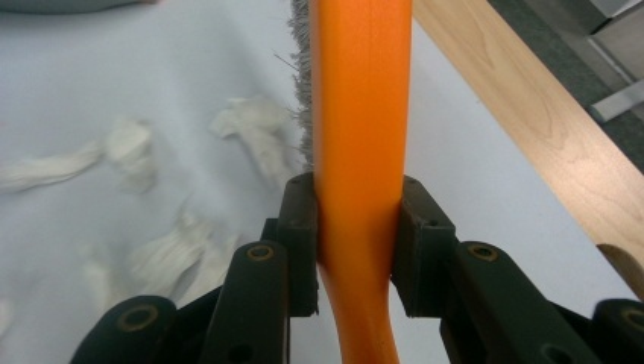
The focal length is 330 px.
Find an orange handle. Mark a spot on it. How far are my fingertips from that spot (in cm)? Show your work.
Where the fingertips would meet: pixel (347, 200), depth ≈ 11.2 cm
Orange handle: pixel (360, 28), depth ≈ 7.3 cm
Ahead = object depth − fingertip depth = 7.3 − 11.2 = -3.9 cm
Right of the fingertips ≈ 0.0 cm
Down from the fingertips ≈ -4.1 cm
Distance = √(ahead² + right² + down²) = √((-3.9)² + 0.0² + (-4.1)²) = 5.7 cm
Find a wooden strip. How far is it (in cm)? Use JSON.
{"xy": [593, 178], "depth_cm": 24.7}
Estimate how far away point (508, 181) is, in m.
0.210
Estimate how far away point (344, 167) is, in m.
0.082
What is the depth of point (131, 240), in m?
0.163
